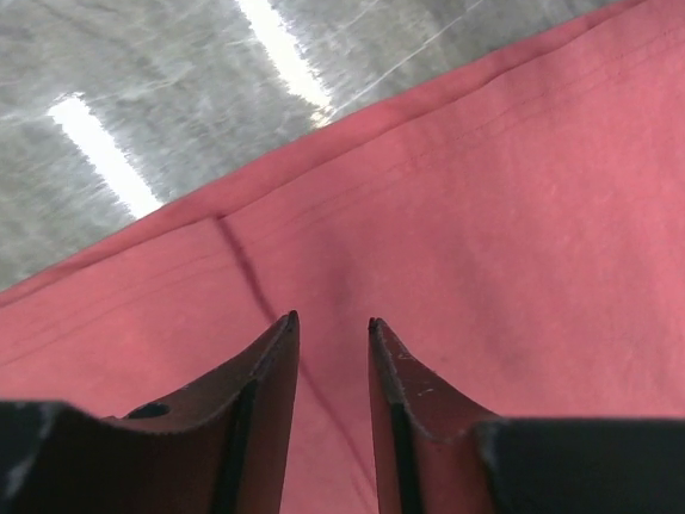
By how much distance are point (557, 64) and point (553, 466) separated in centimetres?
19.6

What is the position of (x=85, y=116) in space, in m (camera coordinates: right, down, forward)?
(-0.092, -0.051, 0.170)

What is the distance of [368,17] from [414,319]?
0.406 feet

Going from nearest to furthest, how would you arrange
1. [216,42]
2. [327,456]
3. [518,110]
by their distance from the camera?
[216,42]
[518,110]
[327,456]

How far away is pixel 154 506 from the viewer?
1.97 inches

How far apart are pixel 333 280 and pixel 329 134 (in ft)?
0.197

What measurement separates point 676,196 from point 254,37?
197 mm

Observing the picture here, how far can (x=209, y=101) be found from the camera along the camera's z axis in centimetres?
17.4

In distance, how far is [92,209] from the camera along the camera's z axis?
178mm

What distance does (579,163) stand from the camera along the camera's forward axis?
0.659ft

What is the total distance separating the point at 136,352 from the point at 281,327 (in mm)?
96

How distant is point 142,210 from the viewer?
7.12 inches

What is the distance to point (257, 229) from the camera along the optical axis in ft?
0.617

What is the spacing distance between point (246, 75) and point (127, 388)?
137 millimetres

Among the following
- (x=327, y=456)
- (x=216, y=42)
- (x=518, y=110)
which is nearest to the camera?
(x=216, y=42)

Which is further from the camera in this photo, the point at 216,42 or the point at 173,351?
the point at 173,351

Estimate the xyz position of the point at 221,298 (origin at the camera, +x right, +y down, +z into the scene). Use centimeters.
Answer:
(-5.0, 1.7, 19.4)

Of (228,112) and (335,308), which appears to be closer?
(228,112)

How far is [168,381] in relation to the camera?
0.199 meters

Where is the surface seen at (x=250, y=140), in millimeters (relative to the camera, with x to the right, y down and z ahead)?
(-35, -44, 180)

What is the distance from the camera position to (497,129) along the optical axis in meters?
0.191

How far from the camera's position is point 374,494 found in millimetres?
230

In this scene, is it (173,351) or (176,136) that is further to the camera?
(173,351)
